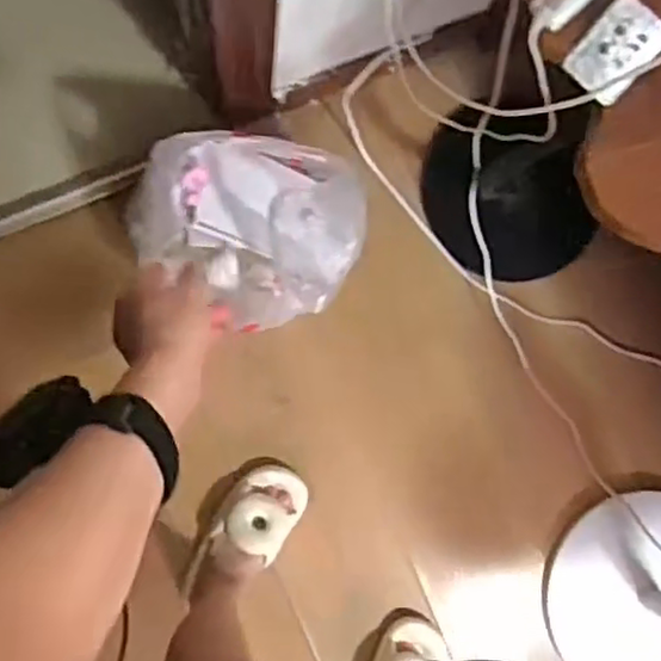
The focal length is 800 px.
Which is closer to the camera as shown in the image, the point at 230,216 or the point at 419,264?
the point at 230,216

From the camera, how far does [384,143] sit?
50.05 inches

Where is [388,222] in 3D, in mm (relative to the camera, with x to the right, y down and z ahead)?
(93, -170, 1264)

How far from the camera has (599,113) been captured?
2.257ft

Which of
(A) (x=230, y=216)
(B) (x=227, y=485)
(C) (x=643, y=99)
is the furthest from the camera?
(B) (x=227, y=485)

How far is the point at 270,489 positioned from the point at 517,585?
1.433 ft

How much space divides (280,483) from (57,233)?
51.4 cm

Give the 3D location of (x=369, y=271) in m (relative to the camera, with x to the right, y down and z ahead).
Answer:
(0.063, -0.094, 1.281)

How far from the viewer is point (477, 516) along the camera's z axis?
1297 mm

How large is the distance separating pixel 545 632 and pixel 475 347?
472 millimetres

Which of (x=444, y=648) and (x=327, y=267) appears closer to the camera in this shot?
(x=327, y=267)

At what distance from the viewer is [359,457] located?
1.32 meters

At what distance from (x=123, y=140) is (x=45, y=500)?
990 millimetres

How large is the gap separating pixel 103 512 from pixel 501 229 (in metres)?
1.08

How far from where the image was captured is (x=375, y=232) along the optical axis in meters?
1.27

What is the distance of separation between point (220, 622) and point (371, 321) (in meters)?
0.53

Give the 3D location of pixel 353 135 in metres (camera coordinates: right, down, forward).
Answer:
(0.036, -0.295, 1.214)

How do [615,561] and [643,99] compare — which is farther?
[615,561]

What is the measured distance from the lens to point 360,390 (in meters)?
1.32

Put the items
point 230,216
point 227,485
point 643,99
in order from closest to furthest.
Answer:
point 643,99 → point 230,216 → point 227,485

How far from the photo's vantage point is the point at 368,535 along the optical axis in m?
1.31

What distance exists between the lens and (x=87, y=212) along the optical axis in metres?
1.25

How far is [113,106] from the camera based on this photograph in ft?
4.06
